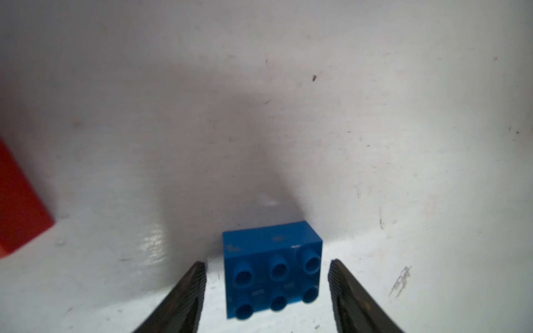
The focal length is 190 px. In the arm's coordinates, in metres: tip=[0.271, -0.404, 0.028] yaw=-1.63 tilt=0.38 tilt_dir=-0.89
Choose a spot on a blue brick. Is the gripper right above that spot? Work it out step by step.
Blue brick: pixel (273, 257)
Where the gripper would land: (265, 268)
Offset right in the image ≈ 0.000 m
Offset up in the image ≈ 0.014 m
Image right, in the arm's axes = (cos(yaw), sin(yaw)) = (cos(-1.63), sin(-1.63)) = (-0.059, -0.998)
Image up, in the arm's axes = (-sin(yaw), cos(yaw)) = (0.998, -0.059)
Move = offset right × image right + offset up × image up = 0.000 × (-0.059, -0.998) + 0.014 × (0.998, -0.059) = (0.014, -0.001) m
Goal = tip + move = (0.271, -0.404) + (0.014, -0.001) = (0.285, -0.405) m
Length of the move = √(0.014² + (-0.001)²) = 0.014 m
Lined up (within 0.02 m)? 0.014 < 0.02, so yes
